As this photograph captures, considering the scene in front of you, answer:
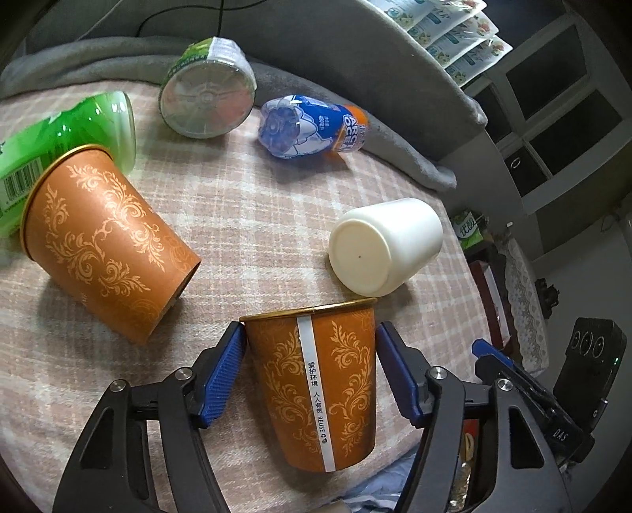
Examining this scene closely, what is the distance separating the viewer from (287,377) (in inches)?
3.67

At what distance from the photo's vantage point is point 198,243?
0.499ft

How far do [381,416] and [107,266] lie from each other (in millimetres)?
208

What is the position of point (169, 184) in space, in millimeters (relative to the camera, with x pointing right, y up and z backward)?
(-108, 59, -155)

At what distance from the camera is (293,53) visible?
22.6cm

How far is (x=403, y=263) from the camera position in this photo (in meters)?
0.162

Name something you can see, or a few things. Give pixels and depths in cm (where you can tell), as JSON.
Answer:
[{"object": "foil-lidded tub", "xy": [207, 89], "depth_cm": 14.1}, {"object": "green can", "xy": [59, 145]}, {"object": "white cup", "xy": [383, 246], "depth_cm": 15.9}]

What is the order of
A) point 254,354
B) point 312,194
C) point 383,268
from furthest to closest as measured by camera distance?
point 312,194, point 383,268, point 254,354

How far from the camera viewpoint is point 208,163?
0.183 m

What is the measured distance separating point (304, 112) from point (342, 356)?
195mm

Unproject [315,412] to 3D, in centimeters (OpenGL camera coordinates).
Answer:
(0.2, -6.3, -8.9)

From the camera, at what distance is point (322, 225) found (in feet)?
0.735

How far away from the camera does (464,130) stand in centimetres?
36.4

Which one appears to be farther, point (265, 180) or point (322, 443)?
point (265, 180)

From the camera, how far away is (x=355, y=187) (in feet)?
0.937

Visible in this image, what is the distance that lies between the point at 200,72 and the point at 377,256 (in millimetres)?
191

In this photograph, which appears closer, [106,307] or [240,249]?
[106,307]

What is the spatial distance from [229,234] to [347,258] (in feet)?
0.296
